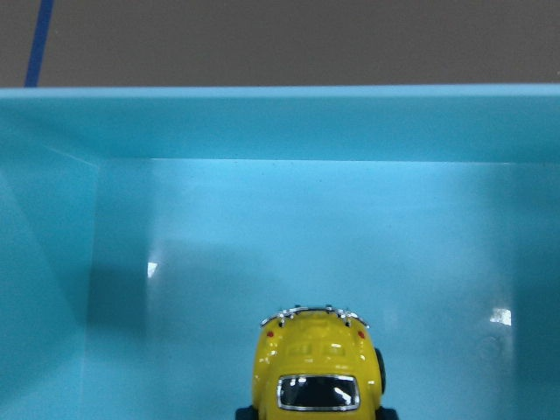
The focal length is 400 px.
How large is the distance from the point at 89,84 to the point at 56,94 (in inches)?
5.27

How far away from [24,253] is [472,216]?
0.833 feet

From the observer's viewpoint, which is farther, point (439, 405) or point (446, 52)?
point (446, 52)

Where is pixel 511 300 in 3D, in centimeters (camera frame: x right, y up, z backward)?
(13.5, -5.4, -23.5)

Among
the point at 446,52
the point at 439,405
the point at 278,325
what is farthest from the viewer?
the point at 446,52

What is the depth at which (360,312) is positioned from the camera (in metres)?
0.244

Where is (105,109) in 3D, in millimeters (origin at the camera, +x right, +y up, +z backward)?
(-77, 44, -178)

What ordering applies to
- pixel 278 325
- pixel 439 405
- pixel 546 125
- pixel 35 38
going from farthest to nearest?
pixel 35 38, pixel 439 405, pixel 546 125, pixel 278 325

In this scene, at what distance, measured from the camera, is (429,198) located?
245mm

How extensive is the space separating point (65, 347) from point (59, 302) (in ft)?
0.102

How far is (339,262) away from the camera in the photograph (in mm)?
248

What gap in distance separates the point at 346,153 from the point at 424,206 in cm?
5.8

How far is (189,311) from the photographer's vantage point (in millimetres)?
259

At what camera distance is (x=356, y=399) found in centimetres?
13.0

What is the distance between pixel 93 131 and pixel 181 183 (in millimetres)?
68

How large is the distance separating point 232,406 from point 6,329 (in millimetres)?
134

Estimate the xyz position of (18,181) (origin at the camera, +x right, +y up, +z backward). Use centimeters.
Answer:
(-13.6, 1.4, -21.0)

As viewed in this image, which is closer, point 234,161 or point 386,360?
point 386,360

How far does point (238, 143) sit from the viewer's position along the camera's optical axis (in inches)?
8.97

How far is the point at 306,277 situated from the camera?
250mm

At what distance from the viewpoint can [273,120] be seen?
183 millimetres

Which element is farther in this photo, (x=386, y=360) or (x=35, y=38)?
(x=35, y=38)

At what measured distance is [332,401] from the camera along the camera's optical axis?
129 millimetres
